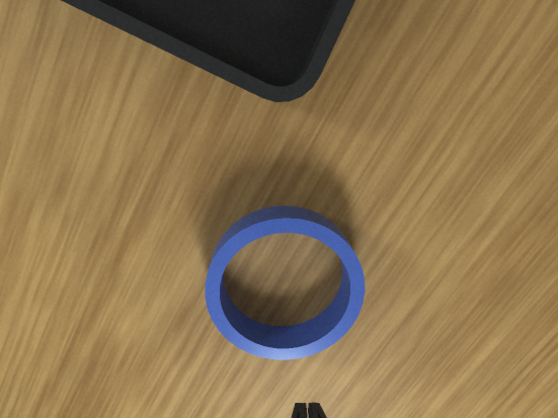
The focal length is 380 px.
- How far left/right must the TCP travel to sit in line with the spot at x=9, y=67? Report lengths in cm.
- Close to 14.8 cm left.
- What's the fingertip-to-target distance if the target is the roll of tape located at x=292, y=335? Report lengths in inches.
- Roughly 4.6 in.
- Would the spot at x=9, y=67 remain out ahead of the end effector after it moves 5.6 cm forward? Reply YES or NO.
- YES
